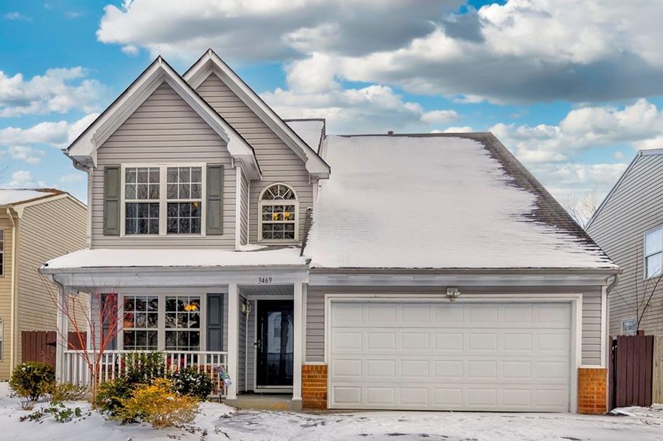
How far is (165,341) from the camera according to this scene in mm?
17881

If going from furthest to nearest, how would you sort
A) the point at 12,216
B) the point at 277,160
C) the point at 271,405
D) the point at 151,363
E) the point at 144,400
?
the point at 12,216, the point at 277,160, the point at 271,405, the point at 151,363, the point at 144,400

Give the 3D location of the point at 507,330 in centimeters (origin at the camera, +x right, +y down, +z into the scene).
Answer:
(363, 227, 1662)

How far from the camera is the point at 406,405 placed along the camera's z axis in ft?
54.3

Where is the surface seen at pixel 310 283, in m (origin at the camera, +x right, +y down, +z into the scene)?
(-0.43, 1.29, 16.57)

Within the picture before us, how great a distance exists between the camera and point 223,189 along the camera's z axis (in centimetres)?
1727

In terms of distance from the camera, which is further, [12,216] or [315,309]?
[12,216]

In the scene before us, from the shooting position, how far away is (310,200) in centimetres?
1863

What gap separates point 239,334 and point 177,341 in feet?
5.77

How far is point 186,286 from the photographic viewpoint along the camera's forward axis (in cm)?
1783

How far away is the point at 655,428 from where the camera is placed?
1426 cm

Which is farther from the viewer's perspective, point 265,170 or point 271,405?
point 265,170

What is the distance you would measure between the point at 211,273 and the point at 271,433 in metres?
4.37

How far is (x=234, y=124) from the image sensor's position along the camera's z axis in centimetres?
1897

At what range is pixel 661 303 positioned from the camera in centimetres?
2259

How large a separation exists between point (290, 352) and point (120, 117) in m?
6.54

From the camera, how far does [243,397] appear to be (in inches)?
639

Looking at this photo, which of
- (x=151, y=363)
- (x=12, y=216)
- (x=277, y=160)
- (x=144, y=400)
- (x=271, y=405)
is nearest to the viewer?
(x=144, y=400)

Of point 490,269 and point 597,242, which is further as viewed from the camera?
point 597,242

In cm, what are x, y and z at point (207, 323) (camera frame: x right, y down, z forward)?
(-274, 228, 1774)

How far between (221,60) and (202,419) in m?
9.03

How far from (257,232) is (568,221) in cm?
710

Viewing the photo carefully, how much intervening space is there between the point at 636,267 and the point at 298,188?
11511mm
